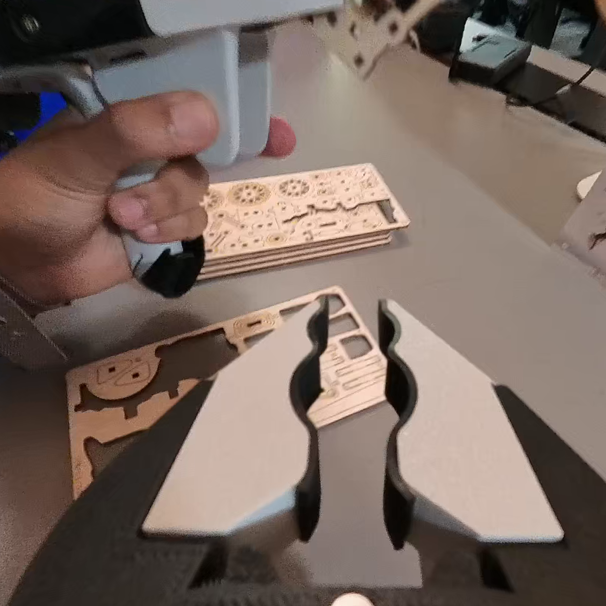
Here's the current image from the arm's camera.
Looking at this photo, is the point at (231,1) or the point at (339,525) farther from where the picture was taken?
point at (339,525)
What distance is there between the point at (220,489) and the point at (231,1)? Give it in centimeters.
14.9
How much more distant from the viewpoint is the point at (539,105) than the point at (158,335)? Give it in centimeters.
20.9
What's the distance from my viewpoint to the point at (220,489)? Give it in centimeters.
7.0
The point at (281,460) — depth? Give it in centimeters.
7.4
Camera-to-point at (196,12) range? Give it in centimeters.
14.7
